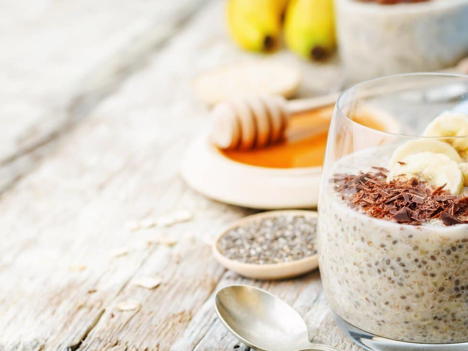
Q1. How long is the white saucer under honey dipper at (276, 151)? (in centimeters) Round it. Just the number.
A1. 11

Q2. What's the grasp width for the honey dipper at (257, 119)? (in centimeters) Round it. Just the number.
A2. 3

Q3. How far from the camera would you say the white ceramic dish at (248, 180) is? (in centimeters) Round it. Just the number.
A3. 46

